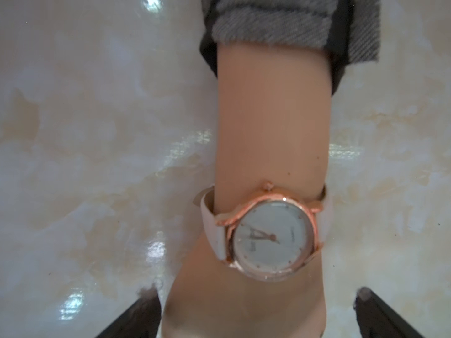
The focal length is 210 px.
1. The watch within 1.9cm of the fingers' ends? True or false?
False.
